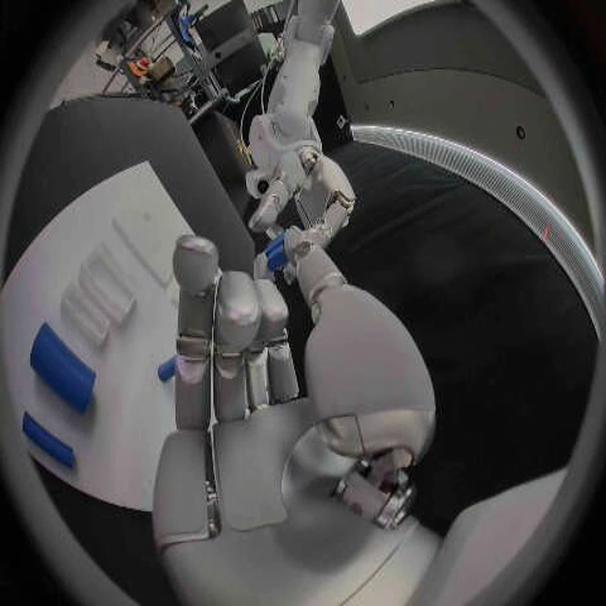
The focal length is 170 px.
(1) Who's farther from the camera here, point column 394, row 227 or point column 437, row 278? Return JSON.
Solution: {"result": "point column 394, row 227"}
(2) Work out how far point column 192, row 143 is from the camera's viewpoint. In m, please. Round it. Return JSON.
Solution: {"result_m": 0.43}
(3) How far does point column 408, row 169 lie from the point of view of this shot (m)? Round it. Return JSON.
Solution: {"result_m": 1.35}
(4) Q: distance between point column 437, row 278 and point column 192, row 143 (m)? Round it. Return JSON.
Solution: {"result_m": 1.22}
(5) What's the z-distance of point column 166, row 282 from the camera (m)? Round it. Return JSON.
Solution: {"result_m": 0.21}
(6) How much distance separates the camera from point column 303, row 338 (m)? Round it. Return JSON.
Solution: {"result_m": 0.90}
